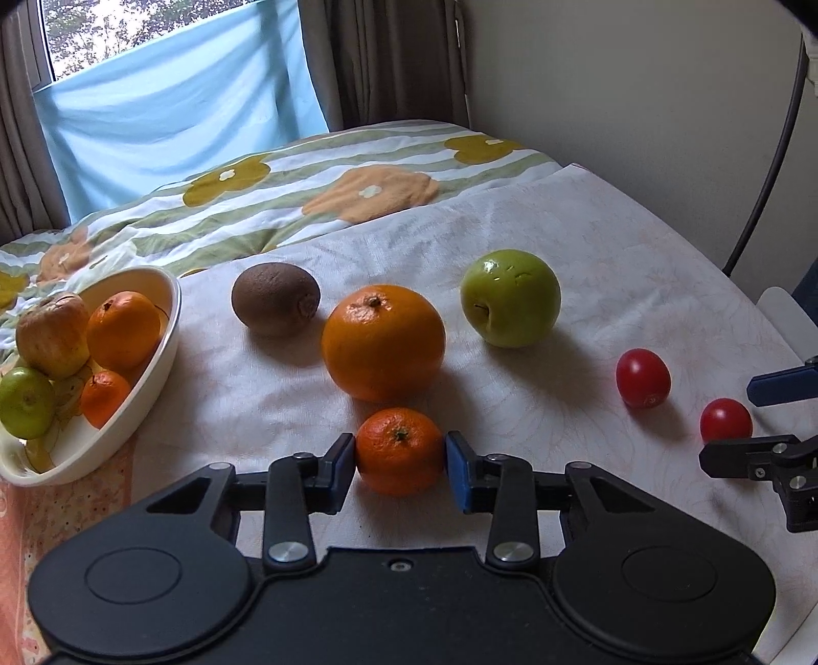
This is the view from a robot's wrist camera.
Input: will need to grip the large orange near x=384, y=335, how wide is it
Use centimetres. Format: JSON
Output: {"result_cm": 5.8}
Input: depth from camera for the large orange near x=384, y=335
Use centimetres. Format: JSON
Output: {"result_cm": 16.7}
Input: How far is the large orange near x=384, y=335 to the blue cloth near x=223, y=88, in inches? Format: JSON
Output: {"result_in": 58.2}
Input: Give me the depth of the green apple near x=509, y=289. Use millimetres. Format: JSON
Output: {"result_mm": 182}
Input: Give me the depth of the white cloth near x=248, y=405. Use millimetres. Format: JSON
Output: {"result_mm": 196}
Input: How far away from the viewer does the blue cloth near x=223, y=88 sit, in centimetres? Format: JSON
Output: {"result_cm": 104.9}
